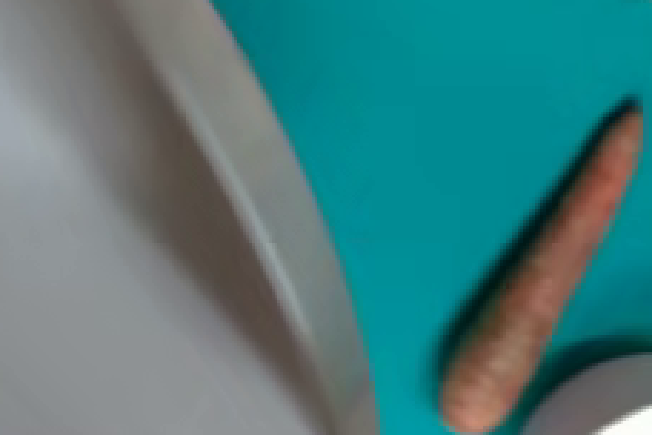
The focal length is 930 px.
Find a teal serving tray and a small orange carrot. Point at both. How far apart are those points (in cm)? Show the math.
Teal serving tray: pixel (447, 70), depth ≈ 30.0 cm
Small orange carrot: pixel (504, 341), depth ≈ 31.6 cm
Gap across the image ≈ 9.2 cm
Depth gap = 31.6 − 30.0 = 1.6 cm
Distance = √(gap across the image² + depth gap²) = √(9.2² + 1.6²) = 9.3 cm
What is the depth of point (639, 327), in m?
0.357
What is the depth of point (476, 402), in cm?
32.0
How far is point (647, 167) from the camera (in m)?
0.329
